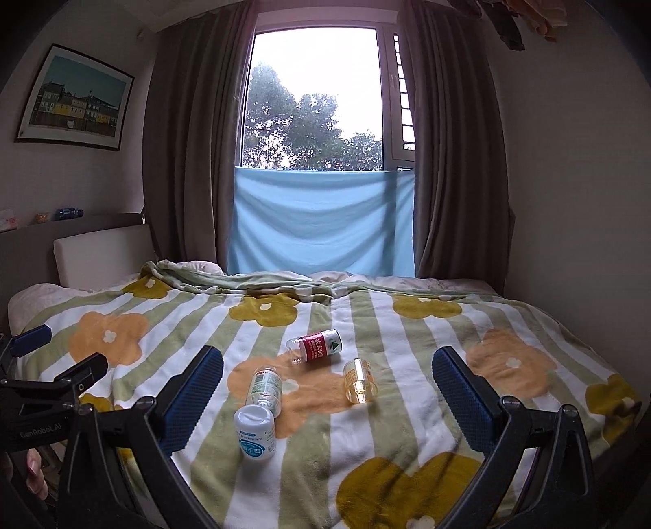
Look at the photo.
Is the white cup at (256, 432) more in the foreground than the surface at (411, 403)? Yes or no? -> yes
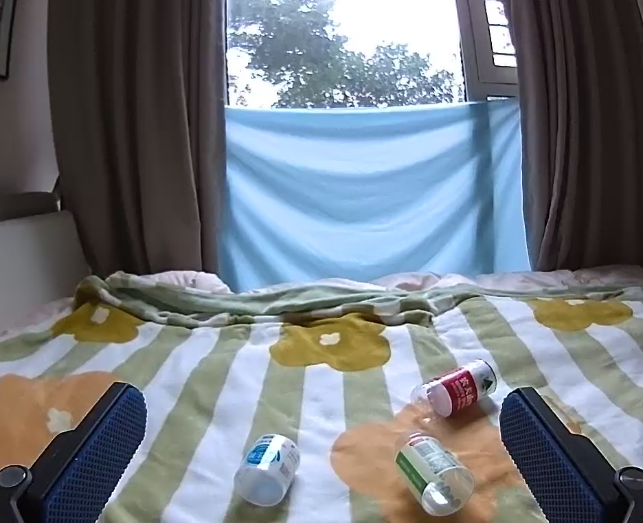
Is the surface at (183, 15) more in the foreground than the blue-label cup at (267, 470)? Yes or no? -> no
